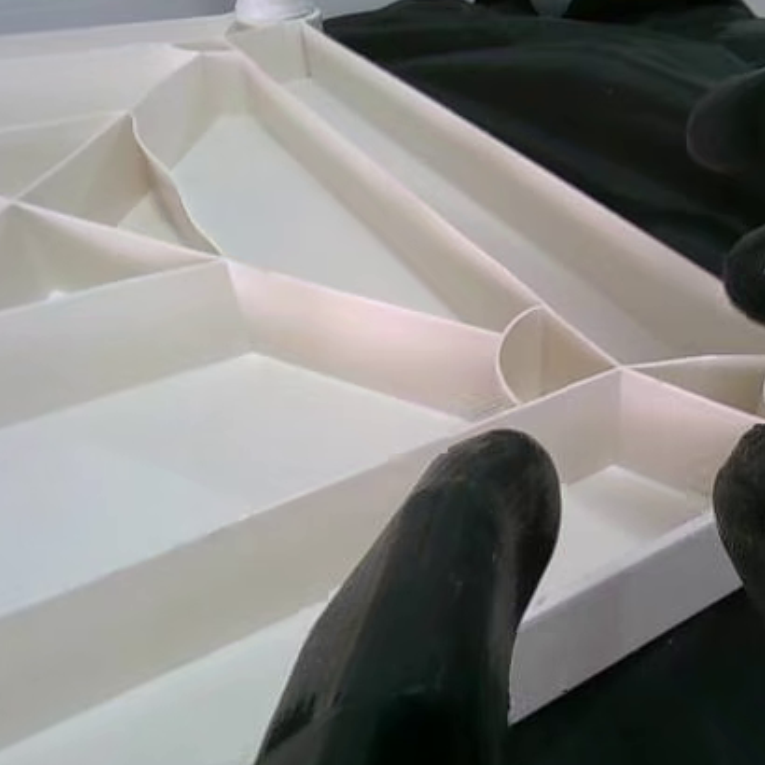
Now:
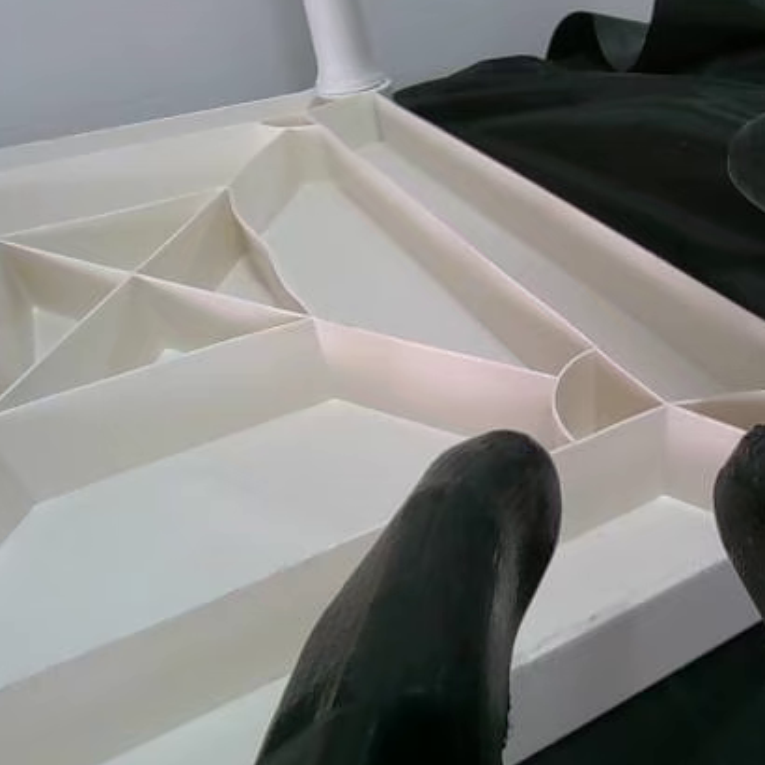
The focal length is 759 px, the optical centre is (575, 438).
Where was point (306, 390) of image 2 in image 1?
[219, 341]
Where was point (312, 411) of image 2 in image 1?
[225, 364]
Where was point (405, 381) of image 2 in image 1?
[332, 334]
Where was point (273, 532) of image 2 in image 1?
[178, 499]
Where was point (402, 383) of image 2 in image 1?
[328, 336]
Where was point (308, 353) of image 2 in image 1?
[221, 299]
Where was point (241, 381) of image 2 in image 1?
[142, 328]
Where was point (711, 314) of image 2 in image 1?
[665, 273]
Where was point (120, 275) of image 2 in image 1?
out of view
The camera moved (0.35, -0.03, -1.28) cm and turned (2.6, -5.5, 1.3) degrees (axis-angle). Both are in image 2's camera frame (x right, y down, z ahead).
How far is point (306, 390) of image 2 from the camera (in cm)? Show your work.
Same point in image 1: (219, 341)
Lens distortion: small
With the camera's turn undone = (219, 341) rotated by (-2.6, 5.5, -1.3) degrees = (304, 386)
Shift in y = 386 - 390 = -4 px, too small to triangulate
Depth by eye: about 19.8 cm
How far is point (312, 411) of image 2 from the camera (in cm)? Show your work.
Same point in image 1: (225, 364)
Lens distortion: small
With the camera's turn undone = (225, 364) rotated by (-2.6, 5.5, -1.3) degrees = (310, 408)
Shift in y = 408 - 411 = -3 px, too small to triangulate
Depth by eye: about 20.1 cm
